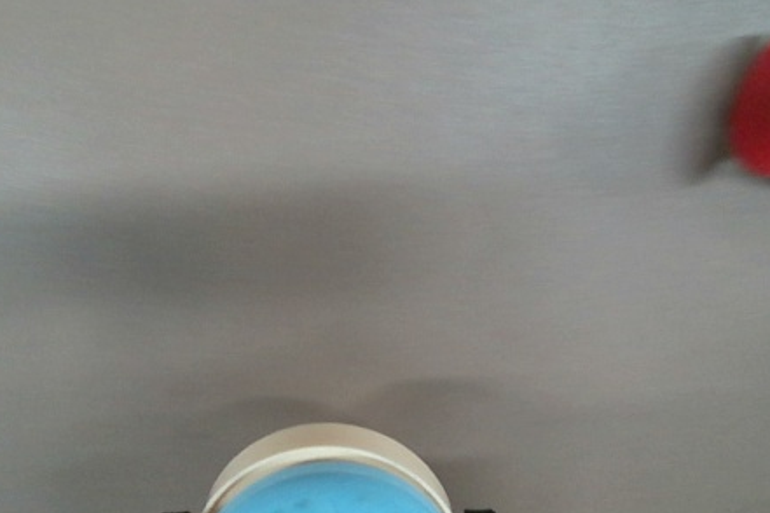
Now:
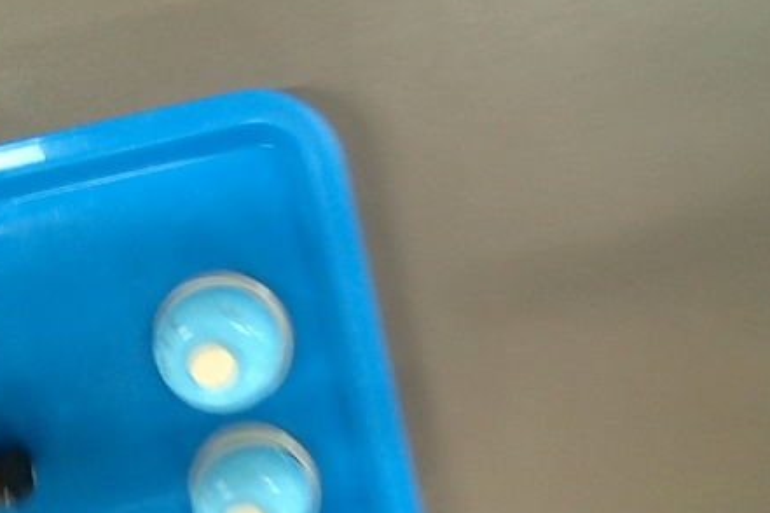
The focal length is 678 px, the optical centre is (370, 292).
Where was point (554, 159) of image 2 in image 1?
[118, 472]
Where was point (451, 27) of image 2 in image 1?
out of view
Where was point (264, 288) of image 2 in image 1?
out of view
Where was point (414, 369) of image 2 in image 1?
out of view
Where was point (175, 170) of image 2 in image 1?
out of view
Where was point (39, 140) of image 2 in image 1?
out of view
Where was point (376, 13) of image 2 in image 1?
out of view
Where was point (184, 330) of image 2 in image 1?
out of view
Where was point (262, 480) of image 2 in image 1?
out of view
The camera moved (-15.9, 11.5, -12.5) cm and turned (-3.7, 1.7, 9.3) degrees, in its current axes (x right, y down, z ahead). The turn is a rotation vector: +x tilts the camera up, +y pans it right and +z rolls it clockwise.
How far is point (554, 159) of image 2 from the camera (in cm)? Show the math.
In image 1: (118, 472)
Lens distortion: small
Without the rotation = (118, 472) rotated by (3.7, -1.7, -9.3) degrees = (128, 467)
Shift in x = 128 - 554 = -426 px
Pixels from centre = 128 - 370 = -242 px
Depth = (focal length × move right - pixels from centre × move ahead) / shift = (678 × (-15.9) - (-242) × (-12.5)) / (-426) = (-10780.2 - 3025) / (-426) = -13805.2 / (-426) = 32.4 cm
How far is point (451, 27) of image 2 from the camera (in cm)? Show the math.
In image 1: out of view, so can't triangulate
Depth ≈ 30.6 cm
